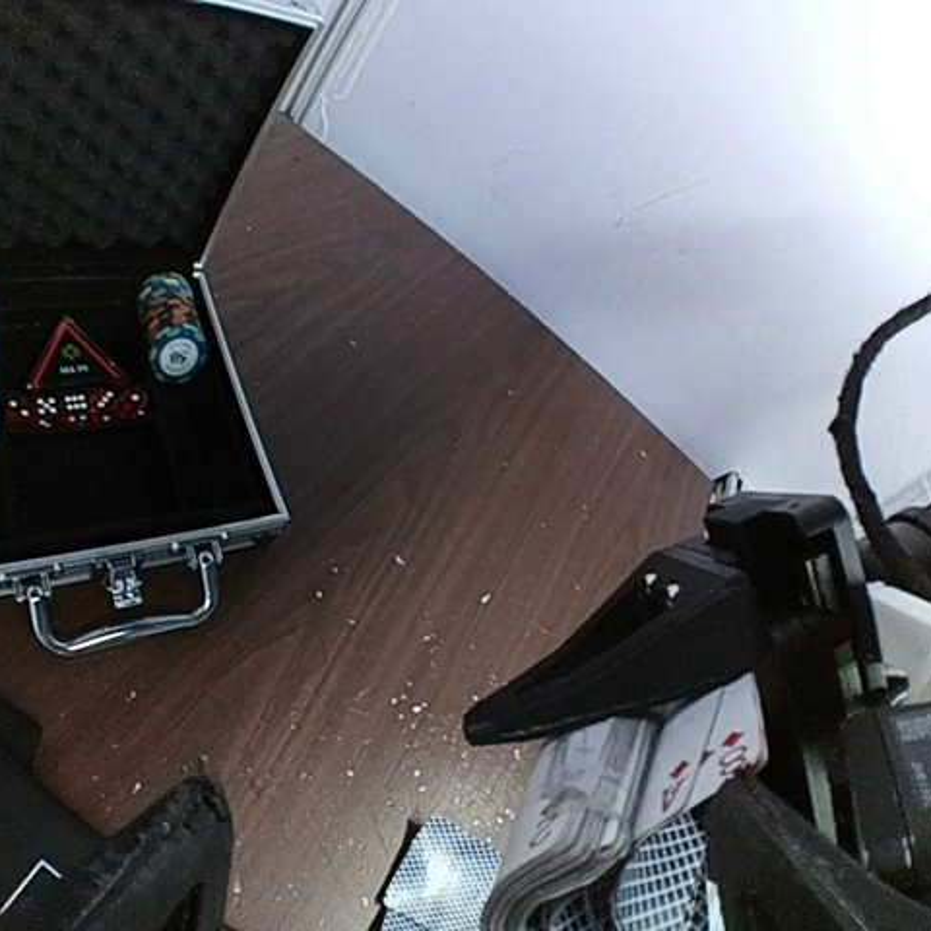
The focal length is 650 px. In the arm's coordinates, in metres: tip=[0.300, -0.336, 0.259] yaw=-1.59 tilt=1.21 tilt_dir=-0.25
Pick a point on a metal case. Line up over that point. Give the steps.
Metal case: pixel (117, 563)
Spot straight below the gripper: (207, 883)
Gap right in the picture ≈ -0.080 m
Gap up in the picture ≈ 0.138 m
Picture right, in the arm's axes = (cos(yaw), sin(yaw)) = (cos(-1.59), sin(-1.59)) = (-0.019, -1.000)
Picture up, in the arm's axes = (-sin(yaw), cos(yaw)) = (1.000, -0.019)
Move = gap right × picture right + gap up × picture up = -0.080 × (-0.019, -1.000) + 0.138 × (1.000, -0.019) = (0.140, 0.077) m
Target = tip + move = (0.300, -0.336) + (0.140, 0.077) = (0.440, -0.259) m
Length of the move = √(0.140² + 0.077²) = 0.160 m
Lined up before moving (within 0.02 m)? 0.160 ≥ 0.02, so no
